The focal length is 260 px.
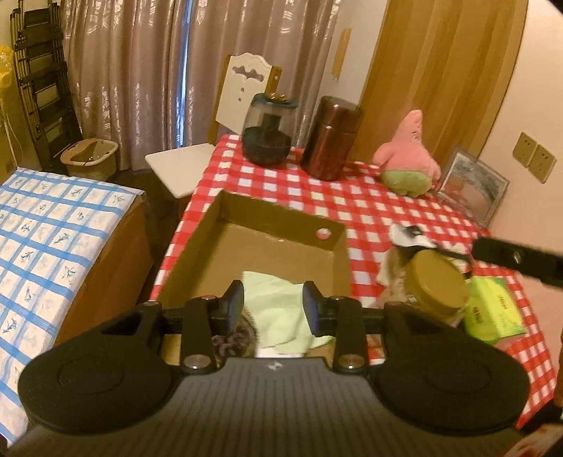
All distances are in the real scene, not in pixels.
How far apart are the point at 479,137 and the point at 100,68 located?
209.6 centimetres

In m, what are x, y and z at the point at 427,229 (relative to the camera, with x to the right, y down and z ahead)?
(0.373, 0.017, 0.566)

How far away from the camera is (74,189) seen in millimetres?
815

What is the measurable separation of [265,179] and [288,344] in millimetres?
387

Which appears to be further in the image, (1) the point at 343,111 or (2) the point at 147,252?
(2) the point at 147,252

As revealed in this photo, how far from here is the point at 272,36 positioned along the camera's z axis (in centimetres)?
120.6

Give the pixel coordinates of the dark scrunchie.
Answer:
(231, 339)

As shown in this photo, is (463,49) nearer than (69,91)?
Yes

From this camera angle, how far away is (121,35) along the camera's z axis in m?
1.11

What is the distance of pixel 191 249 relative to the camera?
328 millimetres

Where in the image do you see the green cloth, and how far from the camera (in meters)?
(282, 309), 0.306 meters

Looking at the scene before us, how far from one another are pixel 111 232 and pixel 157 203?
2.740ft

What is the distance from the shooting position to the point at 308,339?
29.1cm

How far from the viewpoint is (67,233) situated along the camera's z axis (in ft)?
2.16

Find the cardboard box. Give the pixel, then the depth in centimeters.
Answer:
(267, 214), 42.6 centimeters

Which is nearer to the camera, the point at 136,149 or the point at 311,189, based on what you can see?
the point at 311,189

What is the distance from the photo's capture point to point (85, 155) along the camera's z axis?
1.45 metres

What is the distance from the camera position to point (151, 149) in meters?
1.64

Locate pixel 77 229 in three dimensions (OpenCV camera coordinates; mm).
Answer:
(-643, 23, 679)

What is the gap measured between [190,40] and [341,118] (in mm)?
1216
